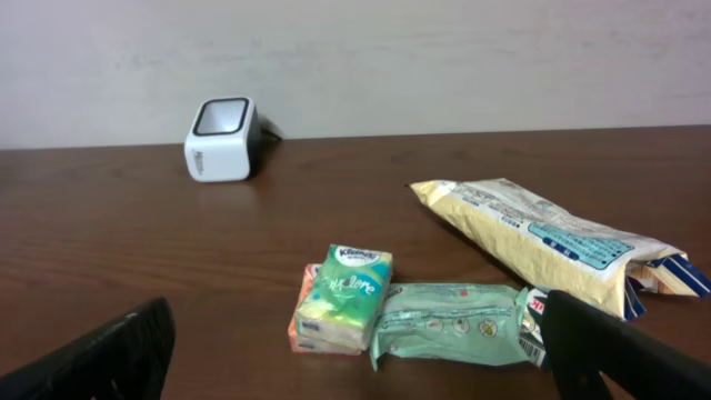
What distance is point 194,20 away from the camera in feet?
1.760

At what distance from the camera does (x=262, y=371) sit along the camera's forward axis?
0.263 metres

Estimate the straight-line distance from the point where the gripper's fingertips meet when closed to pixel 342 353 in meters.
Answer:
0.187

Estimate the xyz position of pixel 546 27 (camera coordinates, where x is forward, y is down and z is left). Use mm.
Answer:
(514, -247, -279)

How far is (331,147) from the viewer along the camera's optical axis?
0.590 meters

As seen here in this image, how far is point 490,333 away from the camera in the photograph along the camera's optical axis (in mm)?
233

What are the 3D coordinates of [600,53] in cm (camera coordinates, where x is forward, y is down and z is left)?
(52.9, -21.4, -36.8)

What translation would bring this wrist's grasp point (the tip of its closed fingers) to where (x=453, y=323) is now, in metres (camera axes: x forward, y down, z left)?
(0.153, 0.051, -0.070)

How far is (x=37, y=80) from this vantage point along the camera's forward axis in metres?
0.604

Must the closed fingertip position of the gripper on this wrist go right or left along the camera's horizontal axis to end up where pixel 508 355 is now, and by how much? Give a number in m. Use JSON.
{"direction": "right", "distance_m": 0.099}

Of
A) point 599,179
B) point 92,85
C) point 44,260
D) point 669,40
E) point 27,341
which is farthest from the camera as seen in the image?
point 92,85

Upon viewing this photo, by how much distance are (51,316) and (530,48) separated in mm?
664

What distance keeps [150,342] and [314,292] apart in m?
0.178

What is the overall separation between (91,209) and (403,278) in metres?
0.432

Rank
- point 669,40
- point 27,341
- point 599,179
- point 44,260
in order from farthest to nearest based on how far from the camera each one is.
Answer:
point 669,40, point 599,179, point 44,260, point 27,341

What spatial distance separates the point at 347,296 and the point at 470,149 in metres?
0.378

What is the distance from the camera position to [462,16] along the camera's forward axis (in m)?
0.513

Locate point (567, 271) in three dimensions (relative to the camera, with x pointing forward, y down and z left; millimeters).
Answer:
(247, 50, -148)

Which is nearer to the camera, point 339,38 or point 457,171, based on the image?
point 457,171

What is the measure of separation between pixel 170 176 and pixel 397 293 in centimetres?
42.8

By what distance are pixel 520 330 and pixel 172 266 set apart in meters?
0.327

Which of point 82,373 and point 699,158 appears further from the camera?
point 699,158

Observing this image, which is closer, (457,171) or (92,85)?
(457,171)

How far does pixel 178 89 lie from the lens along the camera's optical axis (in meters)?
0.595

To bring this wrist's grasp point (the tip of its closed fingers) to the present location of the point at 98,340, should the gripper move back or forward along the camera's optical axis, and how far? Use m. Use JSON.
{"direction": "back", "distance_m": 0.026}

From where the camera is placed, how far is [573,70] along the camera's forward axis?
0.542 m

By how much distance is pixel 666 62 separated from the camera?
531 mm
